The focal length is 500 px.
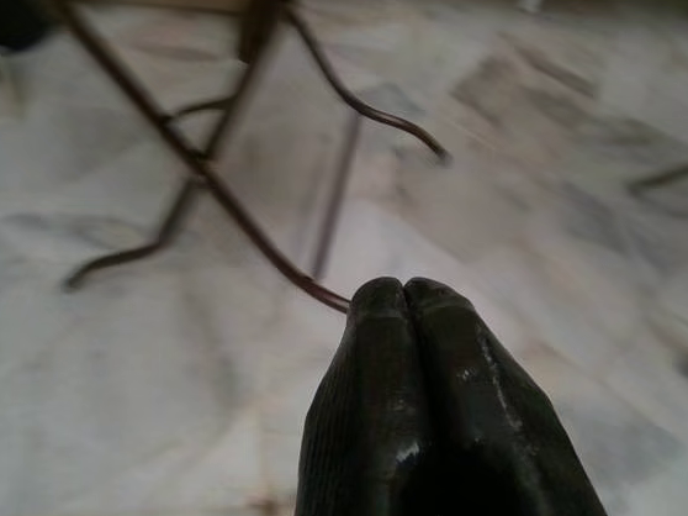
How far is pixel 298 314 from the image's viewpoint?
33.86 inches

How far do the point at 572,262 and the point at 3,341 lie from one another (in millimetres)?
1006

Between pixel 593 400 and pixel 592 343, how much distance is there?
0.314ft

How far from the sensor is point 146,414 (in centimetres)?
79.2

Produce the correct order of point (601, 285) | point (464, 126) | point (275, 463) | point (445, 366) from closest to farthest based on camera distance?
1. point (445, 366)
2. point (275, 463)
3. point (601, 285)
4. point (464, 126)

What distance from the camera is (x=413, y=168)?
106.7 cm

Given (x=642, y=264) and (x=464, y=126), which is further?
(x=464, y=126)

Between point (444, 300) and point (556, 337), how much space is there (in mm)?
846

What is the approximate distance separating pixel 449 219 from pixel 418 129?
0.798 ft

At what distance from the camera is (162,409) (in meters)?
0.793

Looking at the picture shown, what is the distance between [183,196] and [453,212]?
531 mm

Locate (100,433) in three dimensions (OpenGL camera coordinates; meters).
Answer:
(-0.373, -0.269, -0.785)

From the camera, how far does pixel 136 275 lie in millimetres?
902

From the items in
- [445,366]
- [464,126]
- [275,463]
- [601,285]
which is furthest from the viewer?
[464,126]

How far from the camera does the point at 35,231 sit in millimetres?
953

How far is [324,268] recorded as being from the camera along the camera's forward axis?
905mm

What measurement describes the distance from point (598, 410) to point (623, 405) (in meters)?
0.043

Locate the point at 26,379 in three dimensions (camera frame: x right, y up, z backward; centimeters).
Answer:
(-51.4, -19.6, -82.8)

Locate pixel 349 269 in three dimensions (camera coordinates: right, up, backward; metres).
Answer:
(0.010, -0.020, -0.905)

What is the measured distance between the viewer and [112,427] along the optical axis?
78.8 centimetres

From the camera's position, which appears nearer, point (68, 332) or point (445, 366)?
point (445, 366)

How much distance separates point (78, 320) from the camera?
865mm
